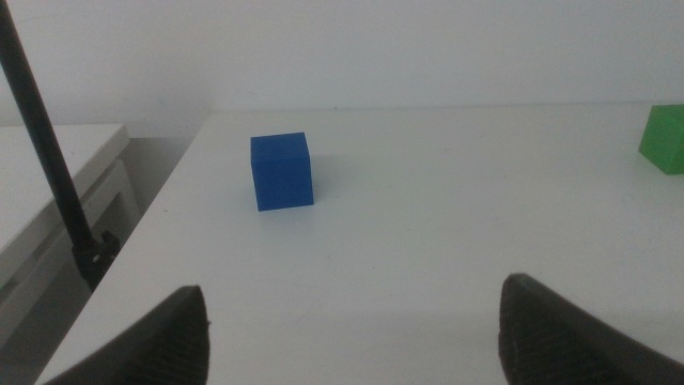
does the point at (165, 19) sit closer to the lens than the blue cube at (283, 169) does no
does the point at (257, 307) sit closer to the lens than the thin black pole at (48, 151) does yes
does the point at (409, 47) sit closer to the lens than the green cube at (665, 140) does no
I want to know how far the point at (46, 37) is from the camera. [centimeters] 61.9cm
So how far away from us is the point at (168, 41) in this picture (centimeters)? 61.6cm
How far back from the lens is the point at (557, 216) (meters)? 0.422m
